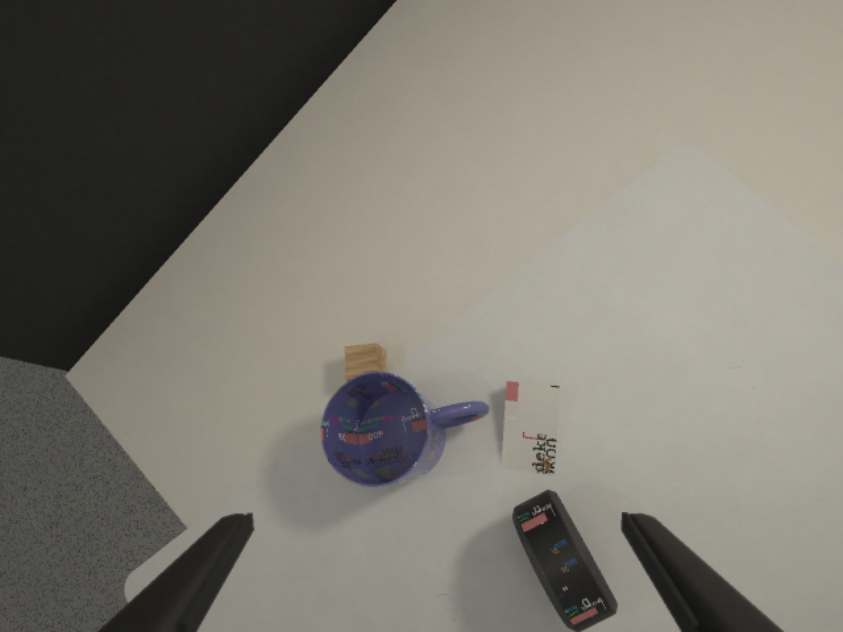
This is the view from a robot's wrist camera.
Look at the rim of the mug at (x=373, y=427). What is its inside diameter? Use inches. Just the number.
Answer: 3.1
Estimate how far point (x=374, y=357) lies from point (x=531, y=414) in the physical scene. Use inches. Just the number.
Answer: 5.4
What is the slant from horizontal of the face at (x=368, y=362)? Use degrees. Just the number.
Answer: 0
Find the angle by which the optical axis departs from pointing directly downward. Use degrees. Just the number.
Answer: 22
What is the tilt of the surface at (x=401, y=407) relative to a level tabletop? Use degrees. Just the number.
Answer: 0
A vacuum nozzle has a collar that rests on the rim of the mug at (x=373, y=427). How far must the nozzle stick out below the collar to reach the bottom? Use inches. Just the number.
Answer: 2.7
